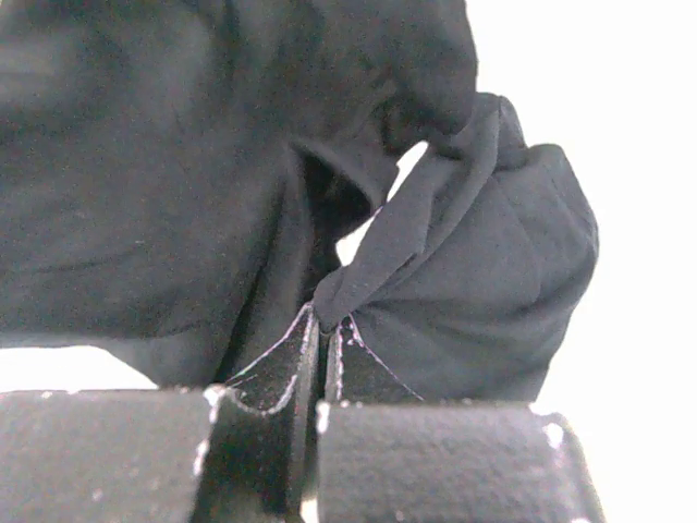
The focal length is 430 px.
Which one is farther, camera-wise: the spot at pixel [622, 165] or the spot at pixel [419, 336]?
[a] the spot at pixel [622, 165]
[b] the spot at pixel [419, 336]

[a]

Which one is farther, camera-wise: the spot at pixel [665, 499] or the spot at pixel [452, 107]?
[a] the spot at pixel [452, 107]
[b] the spot at pixel [665, 499]

[b]

Which one is farther, camera-wise: the spot at pixel [278, 65] or the spot at pixel [665, 329]?
[a] the spot at pixel [278, 65]
[b] the spot at pixel [665, 329]

[b]

Measure the spot at pixel [419, 336] to the spot at pixel [452, 107], straight line.
[a] 9.4 cm
[b] 4.4 cm

[a]

From the camera, how far is the spot at pixel [282, 170]?
[a] 17.9 cm
[b] 3.9 cm
[c] 8.4 cm

[a]

distance from the spot at pixel [665, 499] to the spot at pixel [622, 165]?
[a] 88.1 cm
[b] 25.3 cm
[c] 164.4 cm
[d] 47.2 cm

[b]

